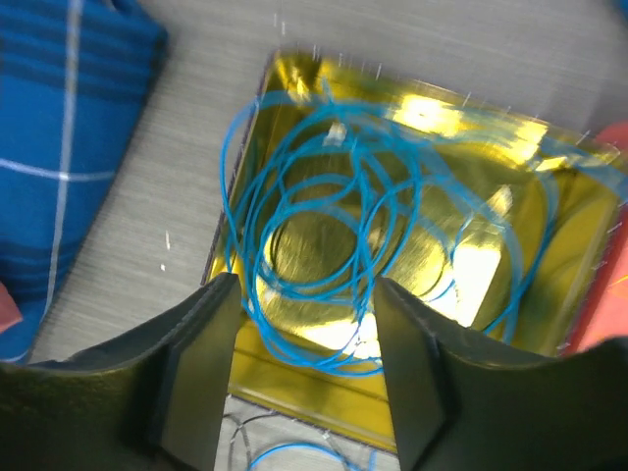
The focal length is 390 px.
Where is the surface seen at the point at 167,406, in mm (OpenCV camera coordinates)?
(-29, 33, 74)

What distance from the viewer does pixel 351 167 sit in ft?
0.728

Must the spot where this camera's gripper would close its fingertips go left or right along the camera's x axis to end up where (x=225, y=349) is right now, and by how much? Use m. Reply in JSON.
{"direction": "left", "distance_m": 0.025}

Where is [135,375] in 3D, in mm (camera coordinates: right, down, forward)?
(-29, 22, 61)

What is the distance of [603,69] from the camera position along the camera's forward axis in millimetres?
207

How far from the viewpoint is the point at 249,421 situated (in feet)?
0.825

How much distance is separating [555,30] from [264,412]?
0.928 feet

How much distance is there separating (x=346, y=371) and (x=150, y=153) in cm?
18.0

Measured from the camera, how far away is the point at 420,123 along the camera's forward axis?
211 millimetres

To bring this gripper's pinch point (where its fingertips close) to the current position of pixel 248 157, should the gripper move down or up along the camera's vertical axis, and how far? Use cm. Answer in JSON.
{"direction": "up", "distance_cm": 5.7}

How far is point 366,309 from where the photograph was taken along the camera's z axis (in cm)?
23.2

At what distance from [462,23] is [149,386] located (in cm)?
23.2

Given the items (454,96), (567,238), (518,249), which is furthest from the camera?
(518,249)

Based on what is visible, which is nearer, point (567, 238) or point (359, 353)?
point (567, 238)

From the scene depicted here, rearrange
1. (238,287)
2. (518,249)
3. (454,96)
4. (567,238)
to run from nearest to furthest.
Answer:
(238,287) → (454,96) → (567,238) → (518,249)

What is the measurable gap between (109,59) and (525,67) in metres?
0.222

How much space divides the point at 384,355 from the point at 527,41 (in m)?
0.192

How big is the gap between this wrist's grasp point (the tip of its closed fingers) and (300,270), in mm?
83

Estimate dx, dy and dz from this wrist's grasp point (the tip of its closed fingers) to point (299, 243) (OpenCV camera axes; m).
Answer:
(-0.006, -0.014, 0.081)

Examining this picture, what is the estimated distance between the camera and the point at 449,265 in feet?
0.735

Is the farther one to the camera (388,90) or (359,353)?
(359,353)

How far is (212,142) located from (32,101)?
90 millimetres

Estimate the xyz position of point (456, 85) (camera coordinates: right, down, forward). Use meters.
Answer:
(0.080, -0.085, 0.215)

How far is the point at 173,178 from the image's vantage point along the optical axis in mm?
235

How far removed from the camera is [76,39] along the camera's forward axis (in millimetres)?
185

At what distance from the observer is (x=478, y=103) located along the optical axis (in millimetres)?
171
